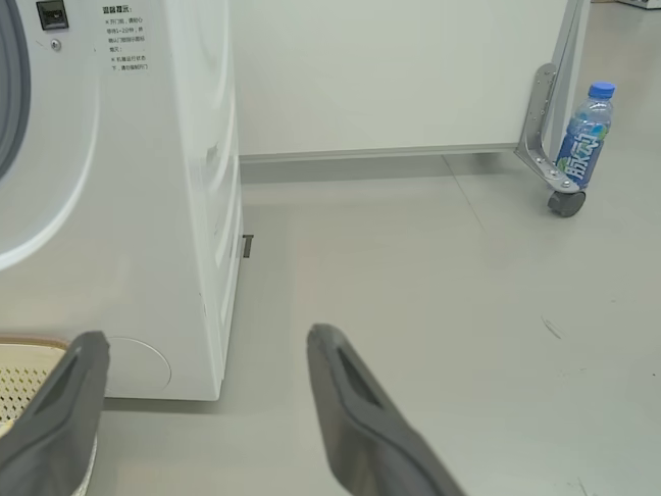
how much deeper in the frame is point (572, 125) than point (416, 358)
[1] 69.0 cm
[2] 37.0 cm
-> 2
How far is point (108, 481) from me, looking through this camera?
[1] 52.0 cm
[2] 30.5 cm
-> 1
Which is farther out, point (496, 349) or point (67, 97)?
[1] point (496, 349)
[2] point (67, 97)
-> 1
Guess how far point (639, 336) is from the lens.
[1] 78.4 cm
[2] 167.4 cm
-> 1
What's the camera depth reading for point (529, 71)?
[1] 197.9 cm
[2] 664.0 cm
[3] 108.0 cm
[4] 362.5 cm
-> 3
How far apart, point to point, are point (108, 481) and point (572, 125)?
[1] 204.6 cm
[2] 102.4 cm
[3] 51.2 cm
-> 2
